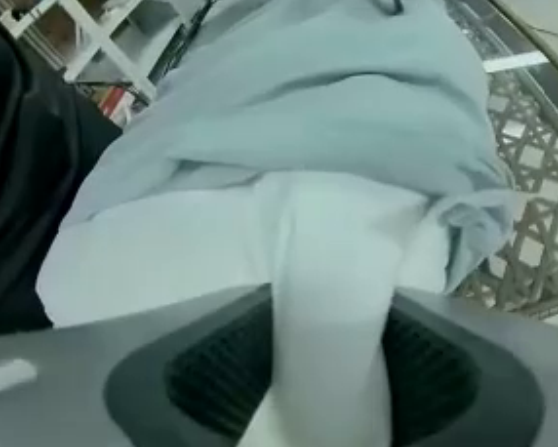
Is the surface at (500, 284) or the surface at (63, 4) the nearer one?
surface at (500, 284)
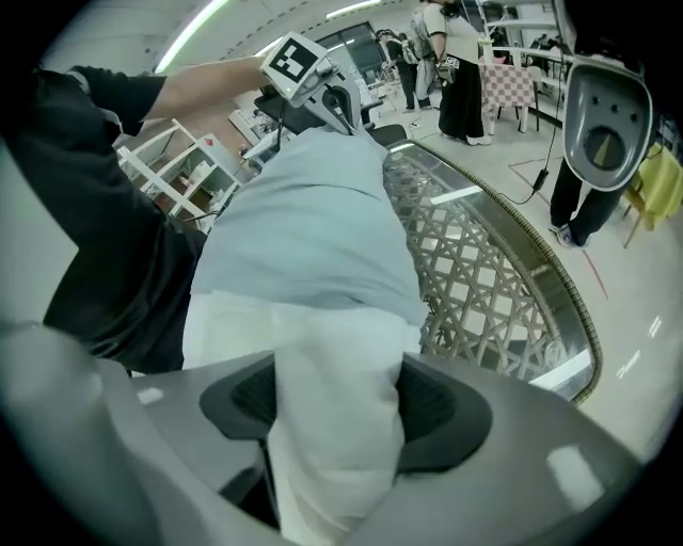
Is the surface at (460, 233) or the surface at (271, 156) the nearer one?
surface at (460, 233)
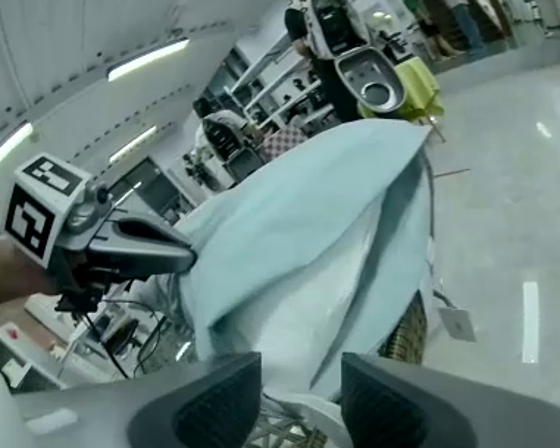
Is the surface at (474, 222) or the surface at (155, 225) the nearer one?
surface at (155, 225)
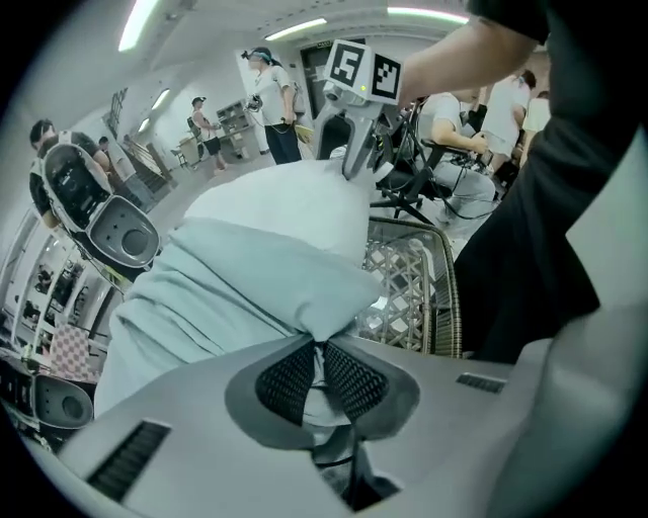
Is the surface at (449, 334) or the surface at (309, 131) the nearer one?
surface at (449, 334)
